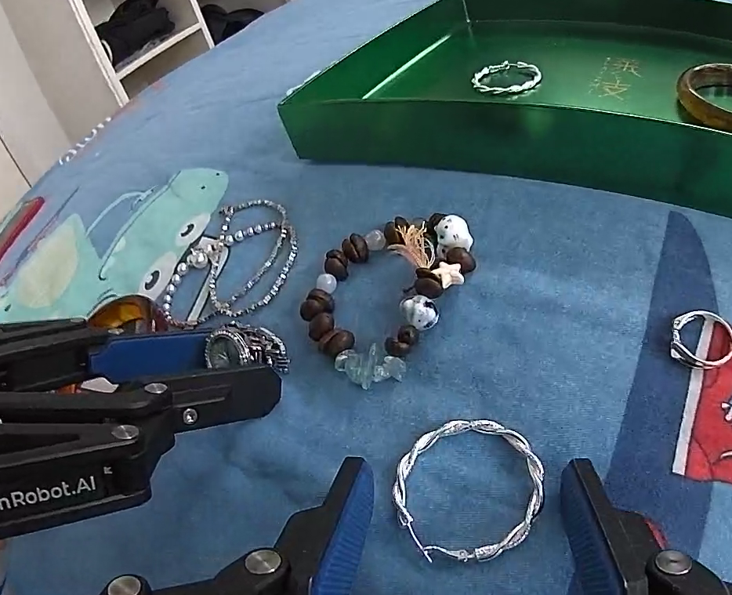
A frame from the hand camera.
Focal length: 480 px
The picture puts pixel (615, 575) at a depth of 6.2cm.
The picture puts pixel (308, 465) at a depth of 13.8cm.
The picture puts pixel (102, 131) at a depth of 63.9cm.
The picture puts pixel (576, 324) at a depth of 13.2cm.
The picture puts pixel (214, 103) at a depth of 42.8cm.
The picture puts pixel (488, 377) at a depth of 13.3cm.
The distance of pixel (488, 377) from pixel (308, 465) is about 6.0cm.
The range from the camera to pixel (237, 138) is 32.6cm.
